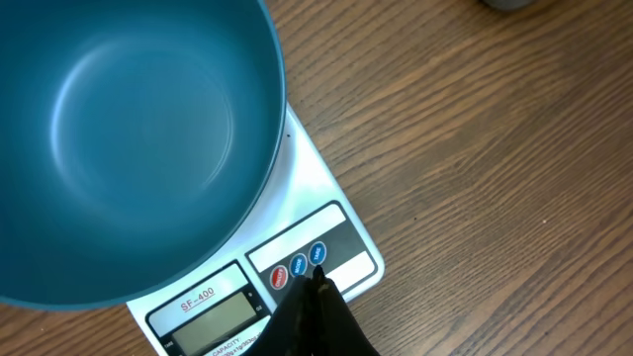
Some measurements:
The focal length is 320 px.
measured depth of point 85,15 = 17 cm
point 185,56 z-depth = 19 cm
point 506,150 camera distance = 23 cm
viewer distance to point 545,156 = 23 cm
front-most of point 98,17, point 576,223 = point 98,17
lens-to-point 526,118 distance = 23 cm
